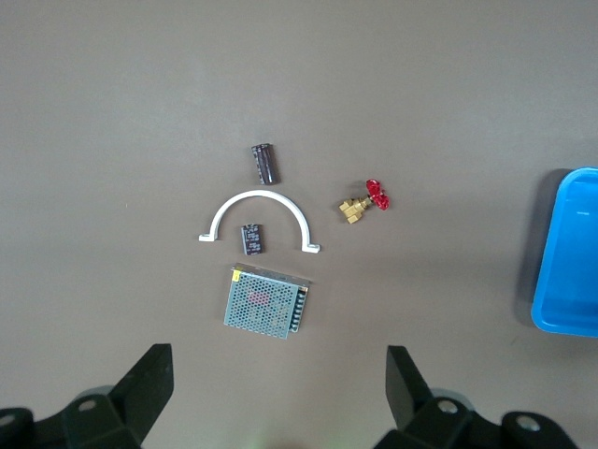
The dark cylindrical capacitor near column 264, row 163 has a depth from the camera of 0.565 meters.
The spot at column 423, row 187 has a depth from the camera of 0.579 meters.
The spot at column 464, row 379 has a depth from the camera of 0.635 meters.
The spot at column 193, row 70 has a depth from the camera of 0.569 meters.
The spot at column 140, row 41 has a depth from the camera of 0.566 meters.
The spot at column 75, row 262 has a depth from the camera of 0.644 meters.
